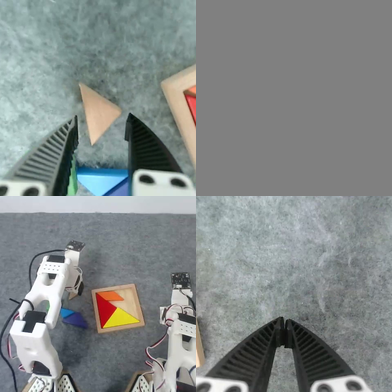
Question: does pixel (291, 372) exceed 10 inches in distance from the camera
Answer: No.

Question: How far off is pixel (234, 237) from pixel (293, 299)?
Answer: 2.6 inches.

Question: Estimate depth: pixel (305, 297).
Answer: 5.9 inches.

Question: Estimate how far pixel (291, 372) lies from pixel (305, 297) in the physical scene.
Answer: 2.4 inches.

